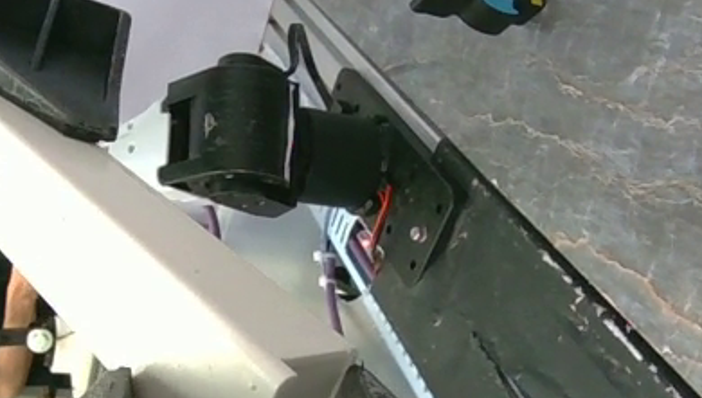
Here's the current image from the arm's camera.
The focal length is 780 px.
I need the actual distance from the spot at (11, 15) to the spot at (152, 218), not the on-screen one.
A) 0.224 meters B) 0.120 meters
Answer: B
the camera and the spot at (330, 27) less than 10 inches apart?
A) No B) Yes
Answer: A
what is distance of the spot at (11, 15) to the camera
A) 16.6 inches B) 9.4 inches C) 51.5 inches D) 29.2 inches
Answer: B
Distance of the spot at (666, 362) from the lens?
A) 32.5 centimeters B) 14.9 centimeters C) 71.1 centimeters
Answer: A
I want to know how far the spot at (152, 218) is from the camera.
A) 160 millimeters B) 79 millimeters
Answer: A
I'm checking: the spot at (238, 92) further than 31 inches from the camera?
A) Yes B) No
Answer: B
